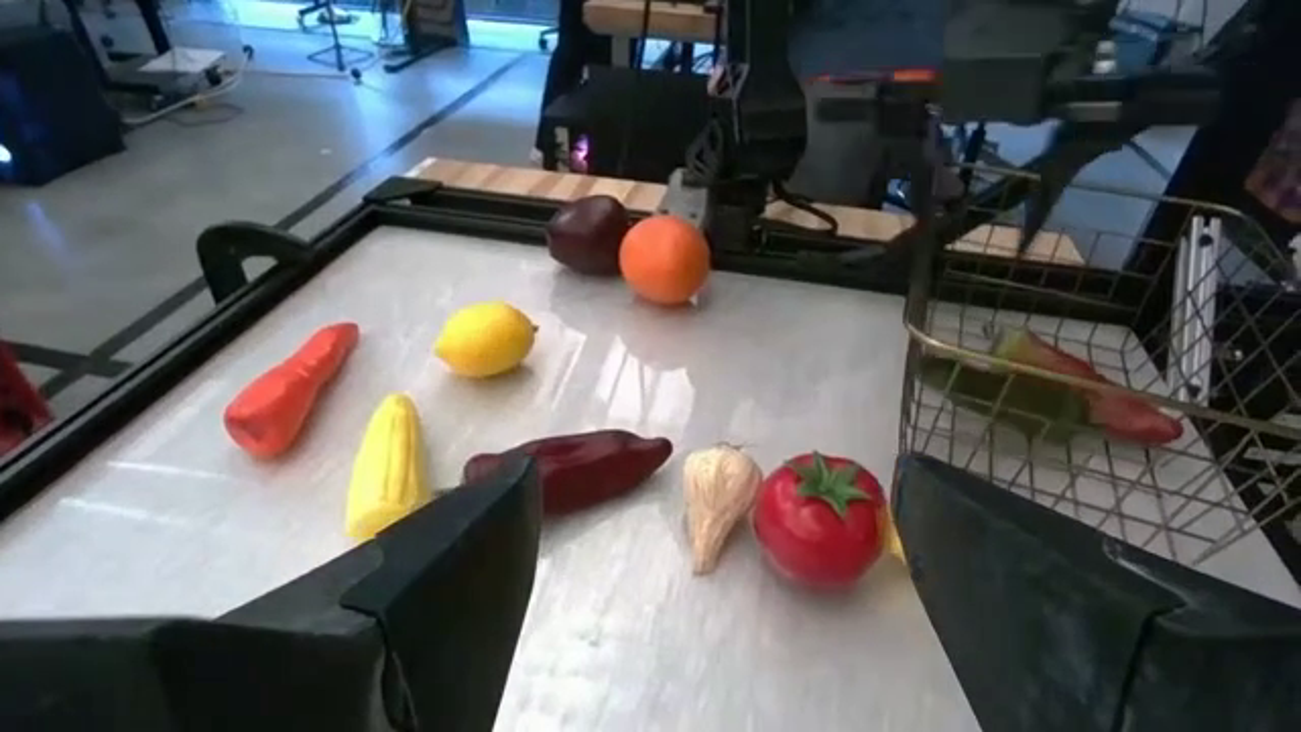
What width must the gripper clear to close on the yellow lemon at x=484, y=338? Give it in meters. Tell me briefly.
In reality, the yellow lemon at x=484, y=338 is 0.060 meters wide.
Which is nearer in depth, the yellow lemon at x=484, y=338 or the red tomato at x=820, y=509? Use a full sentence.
Comparing the yellow lemon at x=484, y=338 with the red tomato at x=820, y=509, the nearer to the camera is the red tomato.
